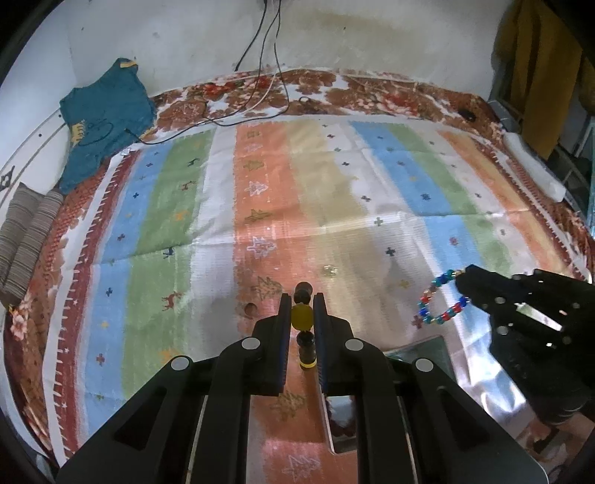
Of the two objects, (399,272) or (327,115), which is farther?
(327,115)

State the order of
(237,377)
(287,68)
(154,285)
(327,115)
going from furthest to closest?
(287,68), (327,115), (154,285), (237,377)

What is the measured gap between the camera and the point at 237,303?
27.6cm

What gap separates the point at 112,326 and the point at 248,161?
40.2 cm

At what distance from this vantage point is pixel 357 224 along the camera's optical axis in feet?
1.18

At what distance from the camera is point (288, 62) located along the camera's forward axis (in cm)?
69.8

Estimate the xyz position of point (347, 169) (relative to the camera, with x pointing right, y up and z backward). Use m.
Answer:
(0.094, 0.154, -0.442)

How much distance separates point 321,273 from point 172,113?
73.5 centimetres

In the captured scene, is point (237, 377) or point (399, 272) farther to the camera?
point (399, 272)

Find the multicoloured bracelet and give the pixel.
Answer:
(439, 302)

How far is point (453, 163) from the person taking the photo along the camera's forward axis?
0.51 meters

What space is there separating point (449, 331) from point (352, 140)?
0.47m

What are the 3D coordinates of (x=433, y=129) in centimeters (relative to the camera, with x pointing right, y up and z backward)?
(46.0, 40.7, -62.5)

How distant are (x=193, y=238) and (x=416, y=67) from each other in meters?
1.13

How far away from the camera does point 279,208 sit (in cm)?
37.7

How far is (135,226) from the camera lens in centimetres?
34.5

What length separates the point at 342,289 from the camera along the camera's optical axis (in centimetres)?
29.9

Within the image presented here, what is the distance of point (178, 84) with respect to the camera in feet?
2.21
